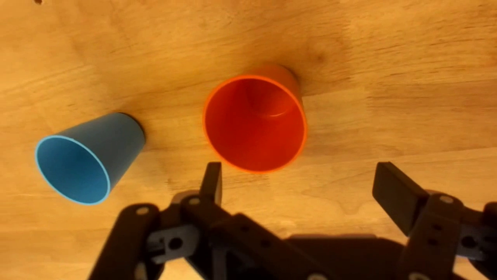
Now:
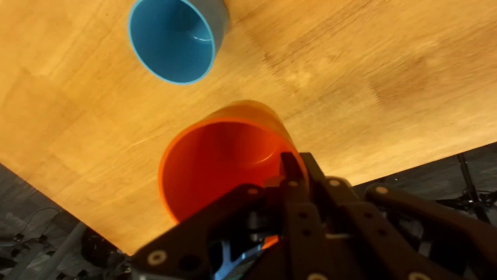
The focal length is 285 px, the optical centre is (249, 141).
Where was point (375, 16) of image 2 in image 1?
[257, 190]
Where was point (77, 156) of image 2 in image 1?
out of view
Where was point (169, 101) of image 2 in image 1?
hidden
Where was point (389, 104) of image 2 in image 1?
hidden
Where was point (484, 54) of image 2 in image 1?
hidden
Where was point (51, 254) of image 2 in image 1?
out of view
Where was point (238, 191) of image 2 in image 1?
on the gripper
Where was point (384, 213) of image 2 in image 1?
on the gripper
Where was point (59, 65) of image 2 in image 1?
out of view
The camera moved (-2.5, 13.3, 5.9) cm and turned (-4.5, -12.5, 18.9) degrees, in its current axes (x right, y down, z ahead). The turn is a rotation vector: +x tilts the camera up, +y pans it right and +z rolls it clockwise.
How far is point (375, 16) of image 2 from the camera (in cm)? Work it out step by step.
Same point in image 1: (257, 190)
Lens distortion: small
Corrected for the turn = (257, 190) rotated by (4.5, 12.5, -18.9) degrees = (332, 153)
Disparity in y = 153 − 16 = 137 px
Pixels from centre = 153 − 141 = 12 px
Depth = (focal length × move down − pixels from centre × move ahead) ÷ disparity = (285 × 13.3 − 12 × 5.9) ÷ 137 = (3790.5 − 70.8) ÷ 137 = 3719.7 ÷ 137 = 27.2 cm
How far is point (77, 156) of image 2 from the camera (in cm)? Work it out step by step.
Same point in image 1: out of view, so can't triangulate
Estimated depth ≈ 50.7 cm
